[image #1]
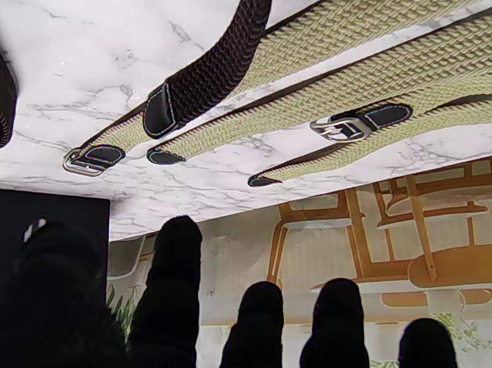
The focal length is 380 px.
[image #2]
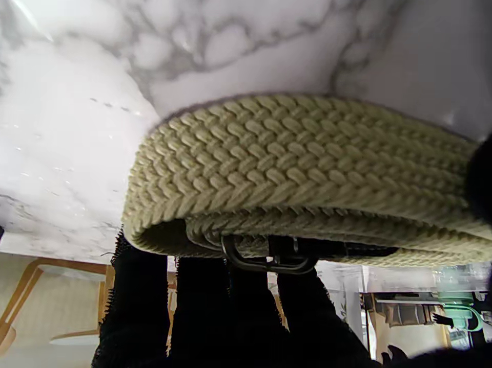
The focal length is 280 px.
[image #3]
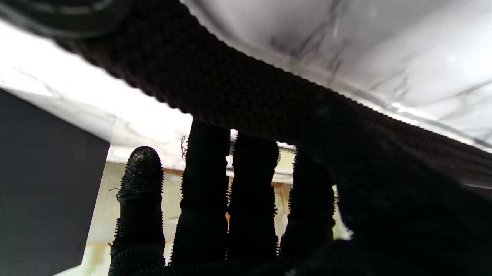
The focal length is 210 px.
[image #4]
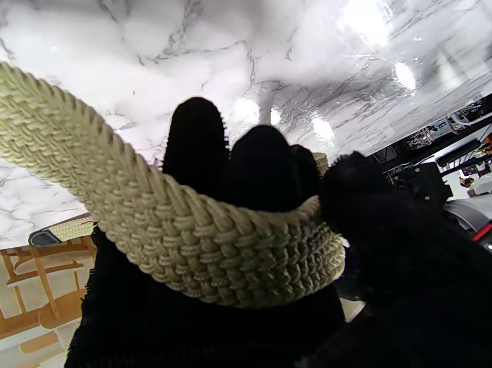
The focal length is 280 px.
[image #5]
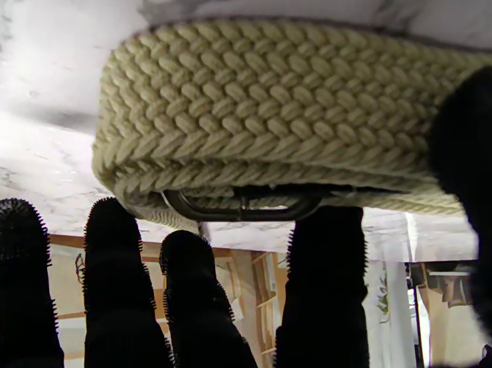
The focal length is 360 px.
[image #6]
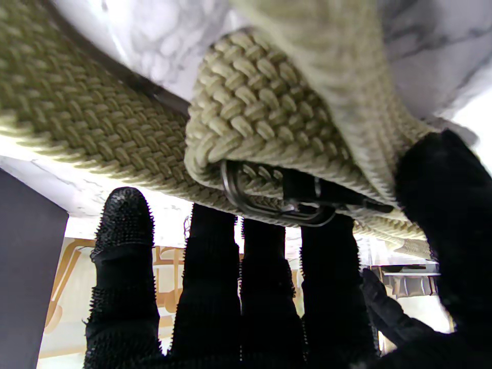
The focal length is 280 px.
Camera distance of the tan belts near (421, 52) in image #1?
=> approx. 23.2 centimetres
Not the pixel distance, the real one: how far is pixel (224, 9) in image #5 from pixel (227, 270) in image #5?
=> approx. 86.7 centimetres
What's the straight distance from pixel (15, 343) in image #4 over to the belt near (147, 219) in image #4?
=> approx. 60.9 centimetres
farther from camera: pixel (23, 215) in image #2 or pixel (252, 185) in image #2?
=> pixel (23, 215) in image #2
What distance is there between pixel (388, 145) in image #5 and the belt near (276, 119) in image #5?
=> approx. 2.3 centimetres
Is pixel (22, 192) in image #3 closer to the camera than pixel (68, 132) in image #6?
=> no
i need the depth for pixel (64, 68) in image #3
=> approx. 11.1 centimetres
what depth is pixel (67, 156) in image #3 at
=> approx. 20.2 centimetres
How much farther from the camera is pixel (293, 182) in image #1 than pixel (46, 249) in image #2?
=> 12.3 centimetres
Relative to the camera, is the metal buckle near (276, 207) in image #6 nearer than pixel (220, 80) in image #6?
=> no
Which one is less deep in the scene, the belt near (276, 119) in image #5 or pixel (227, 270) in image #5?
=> the belt near (276, 119) in image #5
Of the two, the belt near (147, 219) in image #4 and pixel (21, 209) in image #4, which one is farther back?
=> pixel (21, 209) in image #4
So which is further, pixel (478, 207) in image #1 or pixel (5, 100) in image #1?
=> pixel (478, 207) in image #1
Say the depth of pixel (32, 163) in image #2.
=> approx. 12.8 centimetres
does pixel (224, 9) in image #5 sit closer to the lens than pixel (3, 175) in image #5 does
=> yes
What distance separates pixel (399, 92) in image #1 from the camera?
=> approx. 26.4 centimetres
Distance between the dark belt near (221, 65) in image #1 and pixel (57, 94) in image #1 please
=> approx. 12.3 centimetres
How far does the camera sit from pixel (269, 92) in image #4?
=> approx. 27.8 centimetres
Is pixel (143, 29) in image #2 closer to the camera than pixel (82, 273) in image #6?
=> yes
